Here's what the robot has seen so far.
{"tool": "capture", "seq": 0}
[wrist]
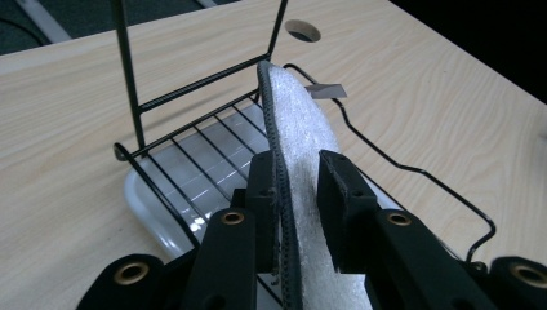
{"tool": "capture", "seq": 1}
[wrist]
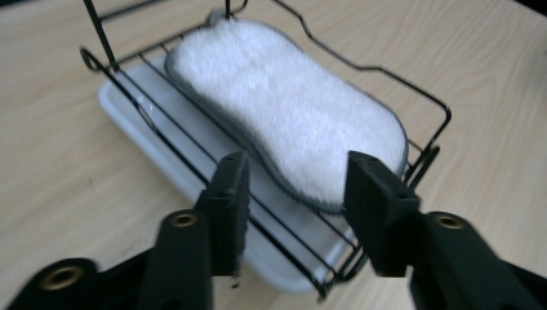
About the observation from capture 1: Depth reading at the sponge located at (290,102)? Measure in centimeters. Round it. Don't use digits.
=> Seventeen centimetres
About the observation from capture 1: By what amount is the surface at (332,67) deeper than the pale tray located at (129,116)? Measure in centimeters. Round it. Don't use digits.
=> Nine centimetres
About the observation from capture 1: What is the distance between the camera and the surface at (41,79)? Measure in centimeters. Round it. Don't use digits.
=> Twenty-two centimetres
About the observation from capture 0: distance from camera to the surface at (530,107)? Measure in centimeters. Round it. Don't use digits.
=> Forty-one centimetres
